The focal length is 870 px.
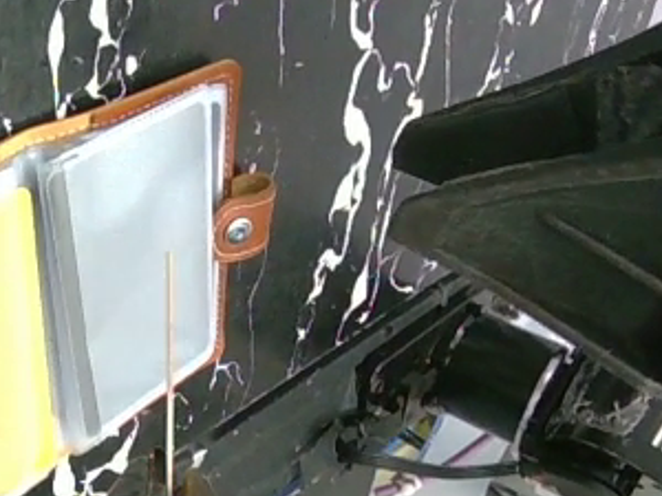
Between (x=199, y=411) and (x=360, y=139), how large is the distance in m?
0.121

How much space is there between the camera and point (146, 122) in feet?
0.709

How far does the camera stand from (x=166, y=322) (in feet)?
0.767

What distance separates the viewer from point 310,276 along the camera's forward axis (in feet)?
1.151

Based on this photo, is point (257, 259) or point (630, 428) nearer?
point (257, 259)

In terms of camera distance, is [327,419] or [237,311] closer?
[237,311]

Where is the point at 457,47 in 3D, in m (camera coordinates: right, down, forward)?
(0.051, -0.083, 0.393)

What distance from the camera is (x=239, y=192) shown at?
0.879 feet

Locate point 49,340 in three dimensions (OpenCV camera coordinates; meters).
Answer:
(-0.072, 0.023, 0.215)

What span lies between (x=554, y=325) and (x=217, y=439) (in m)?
0.156

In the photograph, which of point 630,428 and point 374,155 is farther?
point 630,428

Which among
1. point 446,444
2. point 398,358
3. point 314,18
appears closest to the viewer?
point 314,18

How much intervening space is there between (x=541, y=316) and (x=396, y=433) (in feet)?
0.885

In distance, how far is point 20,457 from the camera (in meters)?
0.219

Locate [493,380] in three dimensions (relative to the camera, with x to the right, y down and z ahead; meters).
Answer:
(0.086, 0.072, 0.484)

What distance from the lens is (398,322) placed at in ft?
1.500

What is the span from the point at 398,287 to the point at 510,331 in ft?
0.309

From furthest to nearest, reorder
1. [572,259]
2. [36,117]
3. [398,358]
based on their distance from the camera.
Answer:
[398,358], [572,259], [36,117]

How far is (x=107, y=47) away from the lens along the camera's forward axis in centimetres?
21.3

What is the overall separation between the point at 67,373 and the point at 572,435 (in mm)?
295

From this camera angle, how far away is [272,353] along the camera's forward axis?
0.346 meters

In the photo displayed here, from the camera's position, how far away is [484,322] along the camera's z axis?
504 mm

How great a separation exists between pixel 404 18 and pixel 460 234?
0.141m
